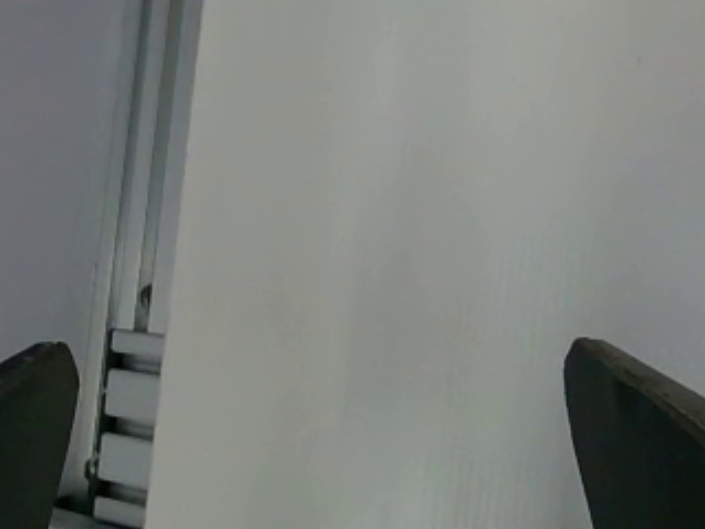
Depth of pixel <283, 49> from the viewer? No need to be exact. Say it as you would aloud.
Thirty-six centimetres.

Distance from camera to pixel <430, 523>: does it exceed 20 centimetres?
Yep.

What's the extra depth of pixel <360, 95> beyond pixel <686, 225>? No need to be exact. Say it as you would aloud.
Five centimetres.

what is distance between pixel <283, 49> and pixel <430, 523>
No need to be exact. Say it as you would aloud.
Twenty centimetres.

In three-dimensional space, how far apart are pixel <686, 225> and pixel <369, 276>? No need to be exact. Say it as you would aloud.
Eleven centimetres.

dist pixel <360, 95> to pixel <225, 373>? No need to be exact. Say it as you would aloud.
Thirteen centimetres.

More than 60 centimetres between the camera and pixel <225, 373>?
Nope.

